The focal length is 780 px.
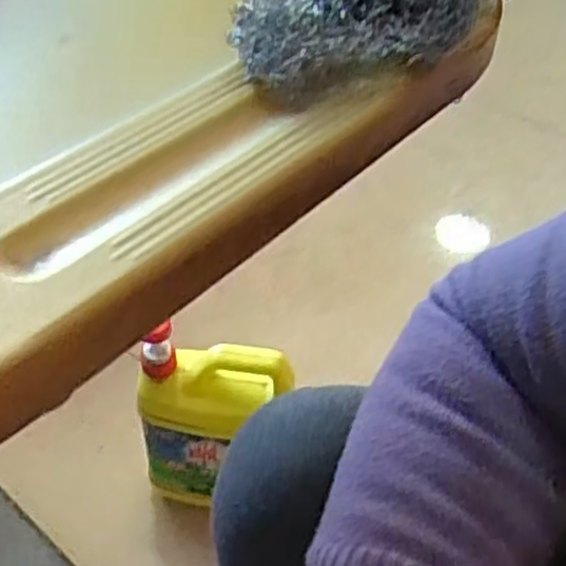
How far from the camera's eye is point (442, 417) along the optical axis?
335 mm

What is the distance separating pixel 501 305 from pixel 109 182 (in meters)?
0.212

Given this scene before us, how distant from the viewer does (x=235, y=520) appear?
396mm

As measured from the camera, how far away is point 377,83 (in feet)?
0.664

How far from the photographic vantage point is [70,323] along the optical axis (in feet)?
0.477

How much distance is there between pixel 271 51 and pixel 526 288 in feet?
0.584

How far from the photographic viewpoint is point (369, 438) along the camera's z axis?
0.345m

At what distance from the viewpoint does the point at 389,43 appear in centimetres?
20.3

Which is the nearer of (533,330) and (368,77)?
(368,77)

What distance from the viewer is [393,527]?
313 millimetres

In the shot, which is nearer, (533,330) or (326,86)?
(326,86)

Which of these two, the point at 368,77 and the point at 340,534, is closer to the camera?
the point at 368,77

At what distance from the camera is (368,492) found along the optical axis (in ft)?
1.076

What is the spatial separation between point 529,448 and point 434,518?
0.173ft

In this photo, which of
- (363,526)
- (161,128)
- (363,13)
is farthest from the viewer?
(363,526)

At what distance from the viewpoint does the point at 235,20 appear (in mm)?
210

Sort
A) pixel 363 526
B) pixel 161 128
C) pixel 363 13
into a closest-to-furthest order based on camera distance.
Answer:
pixel 161 128 < pixel 363 13 < pixel 363 526

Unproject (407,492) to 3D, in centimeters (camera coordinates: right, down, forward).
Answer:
(5.0, 8.5, 32.0)

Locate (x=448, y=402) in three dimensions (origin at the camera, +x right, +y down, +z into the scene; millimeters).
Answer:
(71, 51, 338)

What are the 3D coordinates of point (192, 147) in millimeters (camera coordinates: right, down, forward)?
(-22, -33, 187)

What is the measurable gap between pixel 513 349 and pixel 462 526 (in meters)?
0.075

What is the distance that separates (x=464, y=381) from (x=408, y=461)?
4.3 cm

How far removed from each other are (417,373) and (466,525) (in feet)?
0.225
